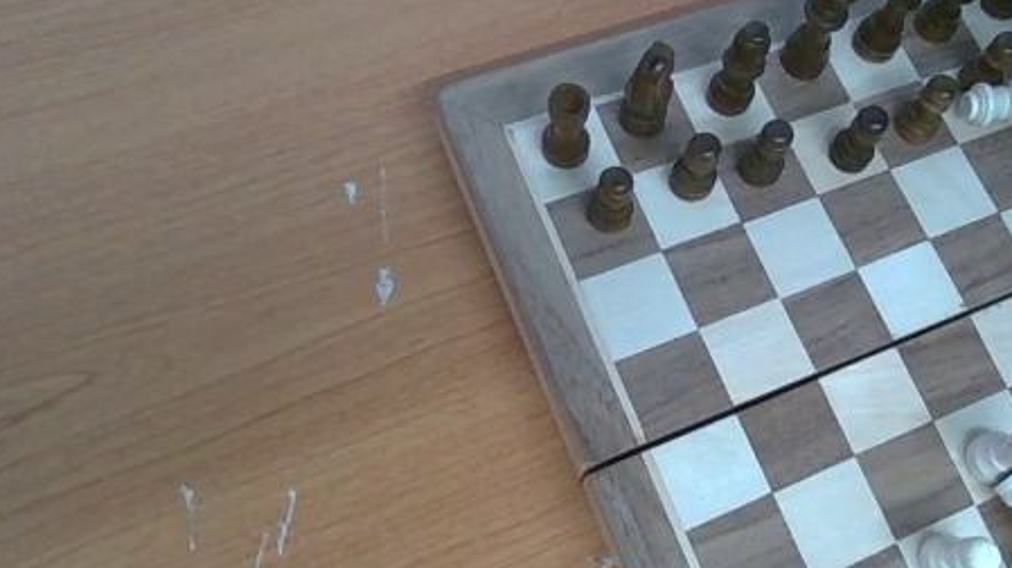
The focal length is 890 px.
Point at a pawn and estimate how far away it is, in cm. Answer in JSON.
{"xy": [850, 152], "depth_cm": 30.7}
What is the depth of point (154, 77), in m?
0.323
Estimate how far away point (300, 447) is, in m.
0.290
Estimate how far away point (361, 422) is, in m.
0.295
